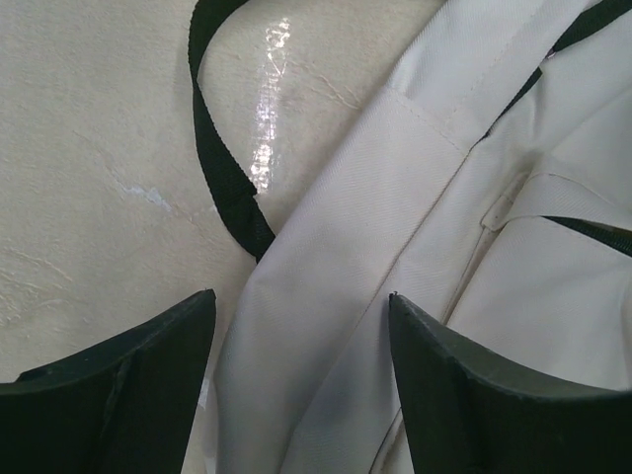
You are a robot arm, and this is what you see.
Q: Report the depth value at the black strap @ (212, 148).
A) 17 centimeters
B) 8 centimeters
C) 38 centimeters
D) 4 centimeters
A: A)
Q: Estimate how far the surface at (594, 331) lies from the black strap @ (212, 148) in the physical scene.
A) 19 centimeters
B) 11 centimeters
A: A)
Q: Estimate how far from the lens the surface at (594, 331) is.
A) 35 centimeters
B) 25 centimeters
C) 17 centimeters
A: C)
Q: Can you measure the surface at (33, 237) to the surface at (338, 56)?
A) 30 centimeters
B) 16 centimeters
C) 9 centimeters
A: B)
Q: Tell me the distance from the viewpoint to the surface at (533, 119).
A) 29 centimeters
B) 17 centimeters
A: B)
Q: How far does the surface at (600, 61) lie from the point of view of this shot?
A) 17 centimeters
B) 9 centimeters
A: A)
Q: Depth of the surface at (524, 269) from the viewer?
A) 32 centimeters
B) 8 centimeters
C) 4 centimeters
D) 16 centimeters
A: D)
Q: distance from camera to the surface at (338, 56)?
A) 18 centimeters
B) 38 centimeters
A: A)
